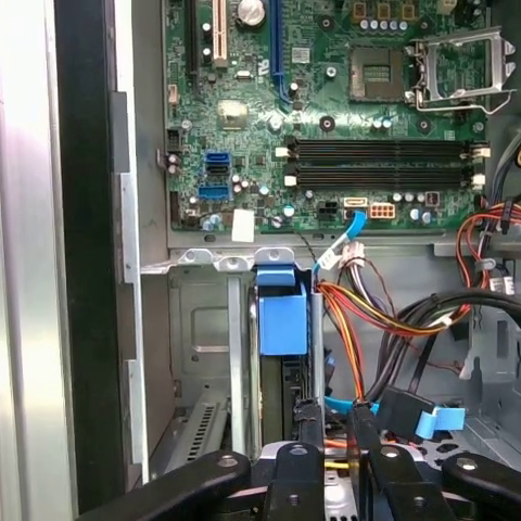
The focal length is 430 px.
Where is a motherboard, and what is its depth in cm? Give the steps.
Pixel: (296, 129)
Edges: (166, 116), (484, 116)
Span in pixels = 484 - 166 = 318 px
Actual span ~ 24.6 cm
Distance from the camera = focal length * actual span / span in pixels = 430 * 24.6 / 318 = 33.3 cm
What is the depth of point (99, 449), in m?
0.172
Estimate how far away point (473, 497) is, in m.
0.101
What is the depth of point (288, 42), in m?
0.324
